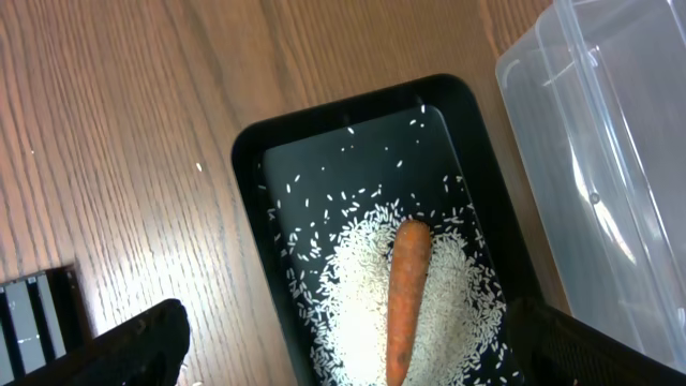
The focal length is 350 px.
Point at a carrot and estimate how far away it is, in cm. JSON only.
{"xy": [413, 236], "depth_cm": 25.9}
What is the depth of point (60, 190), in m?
0.26
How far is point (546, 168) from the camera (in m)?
0.28
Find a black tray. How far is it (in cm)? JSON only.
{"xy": [442, 143], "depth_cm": 29.6}
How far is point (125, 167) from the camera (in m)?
0.27
